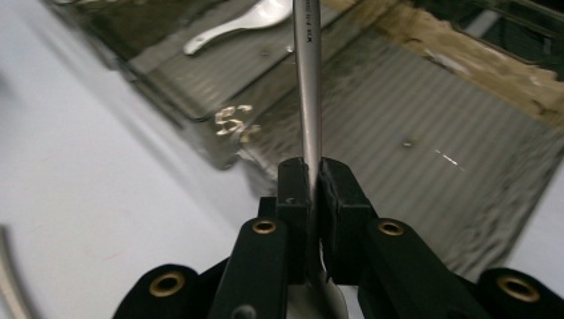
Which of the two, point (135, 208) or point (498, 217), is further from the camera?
point (135, 208)

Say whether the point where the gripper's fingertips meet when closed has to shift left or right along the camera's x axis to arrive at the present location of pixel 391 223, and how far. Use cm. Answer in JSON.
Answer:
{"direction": "right", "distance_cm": 1.8}

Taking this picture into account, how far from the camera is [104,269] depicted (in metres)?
0.22

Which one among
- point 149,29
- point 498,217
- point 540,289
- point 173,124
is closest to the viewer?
point 540,289

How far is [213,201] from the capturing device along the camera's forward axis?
9.42 inches

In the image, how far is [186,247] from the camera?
0.22 m

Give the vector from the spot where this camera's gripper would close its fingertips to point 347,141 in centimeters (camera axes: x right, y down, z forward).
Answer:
(5.1, -2.3, 15.0)

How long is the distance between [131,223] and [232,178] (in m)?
0.09

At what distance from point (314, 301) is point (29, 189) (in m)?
0.28

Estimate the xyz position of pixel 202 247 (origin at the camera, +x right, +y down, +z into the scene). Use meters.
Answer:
(-0.061, 0.068, 0.222)

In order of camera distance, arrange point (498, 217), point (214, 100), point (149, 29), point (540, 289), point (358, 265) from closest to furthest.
1. point (540, 289)
2. point (358, 265)
3. point (498, 217)
4. point (214, 100)
5. point (149, 29)

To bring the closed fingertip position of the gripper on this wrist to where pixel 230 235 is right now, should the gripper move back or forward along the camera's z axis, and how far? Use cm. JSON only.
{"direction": "forward", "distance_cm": 11.3}

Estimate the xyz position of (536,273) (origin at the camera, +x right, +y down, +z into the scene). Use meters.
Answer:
(0.178, 0.080, 0.201)

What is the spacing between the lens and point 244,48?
32.0 centimetres

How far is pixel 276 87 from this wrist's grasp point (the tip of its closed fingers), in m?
0.12

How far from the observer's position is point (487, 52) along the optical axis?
282 mm

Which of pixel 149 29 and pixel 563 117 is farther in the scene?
pixel 149 29

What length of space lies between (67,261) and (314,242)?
0.736 ft

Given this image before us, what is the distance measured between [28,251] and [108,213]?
0.205ft

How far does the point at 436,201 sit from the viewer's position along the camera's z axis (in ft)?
0.76

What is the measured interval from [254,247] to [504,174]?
0.26m

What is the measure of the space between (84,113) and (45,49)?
119 millimetres

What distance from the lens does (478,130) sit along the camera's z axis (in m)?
0.26

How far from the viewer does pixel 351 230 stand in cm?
7.4

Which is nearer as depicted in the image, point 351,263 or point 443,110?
point 351,263

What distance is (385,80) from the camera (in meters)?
0.29

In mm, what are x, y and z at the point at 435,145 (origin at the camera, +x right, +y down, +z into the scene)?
(137, -12, 257)
